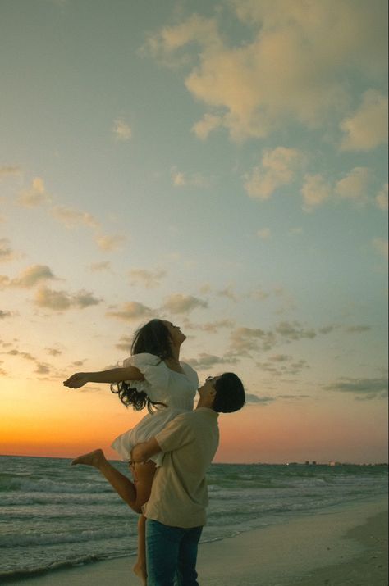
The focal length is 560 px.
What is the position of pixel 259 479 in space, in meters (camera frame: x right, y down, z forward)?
(3.71, 10.63, 32.03)

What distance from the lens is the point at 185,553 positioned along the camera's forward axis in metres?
3.15

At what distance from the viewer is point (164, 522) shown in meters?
2.95

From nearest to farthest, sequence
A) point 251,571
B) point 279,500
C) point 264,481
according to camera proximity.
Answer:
point 251,571, point 279,500, point 264,481

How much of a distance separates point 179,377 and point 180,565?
1.05 metres

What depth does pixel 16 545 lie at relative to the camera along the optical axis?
771 cm

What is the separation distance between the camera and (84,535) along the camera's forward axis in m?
8.78

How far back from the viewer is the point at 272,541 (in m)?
9.36

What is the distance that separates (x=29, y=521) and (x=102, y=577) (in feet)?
15.1

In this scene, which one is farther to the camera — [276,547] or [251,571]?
[276,547]

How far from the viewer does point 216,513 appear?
13305mm

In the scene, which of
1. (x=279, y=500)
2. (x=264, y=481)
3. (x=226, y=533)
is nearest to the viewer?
(x=226, y=533)

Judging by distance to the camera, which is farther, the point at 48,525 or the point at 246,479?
the point at 246,479

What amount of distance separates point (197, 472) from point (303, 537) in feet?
25.4

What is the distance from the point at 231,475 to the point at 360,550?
27.0 metres

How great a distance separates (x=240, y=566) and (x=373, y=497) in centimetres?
1555

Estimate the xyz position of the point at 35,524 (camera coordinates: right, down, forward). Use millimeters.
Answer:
(-2752, 4025, 9773)

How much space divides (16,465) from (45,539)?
28894mm

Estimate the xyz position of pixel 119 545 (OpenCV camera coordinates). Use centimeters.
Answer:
(-109, 366, 816)

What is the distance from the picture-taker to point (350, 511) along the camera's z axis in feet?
49.5

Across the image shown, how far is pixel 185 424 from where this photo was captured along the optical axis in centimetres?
299

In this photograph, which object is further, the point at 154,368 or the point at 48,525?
the point at 48,525

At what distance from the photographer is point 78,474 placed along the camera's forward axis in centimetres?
2630
